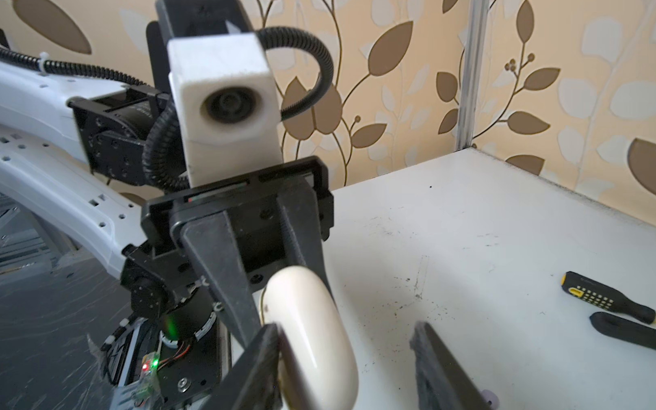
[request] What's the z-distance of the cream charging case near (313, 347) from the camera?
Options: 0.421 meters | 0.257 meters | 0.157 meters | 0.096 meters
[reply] 0.096 meters
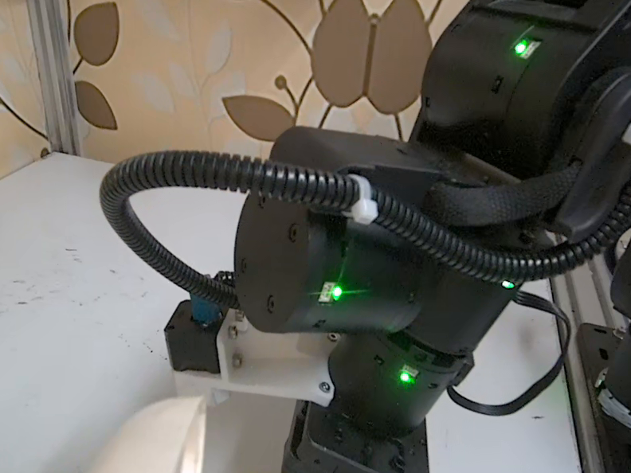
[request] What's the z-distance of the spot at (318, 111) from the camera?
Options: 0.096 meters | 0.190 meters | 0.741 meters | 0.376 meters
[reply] 0.741 meters
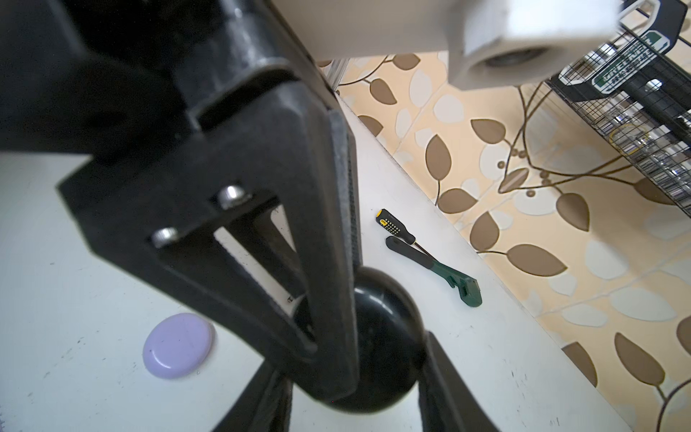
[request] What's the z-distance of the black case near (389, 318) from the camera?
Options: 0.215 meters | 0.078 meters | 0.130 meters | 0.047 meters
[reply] 0.078 meters
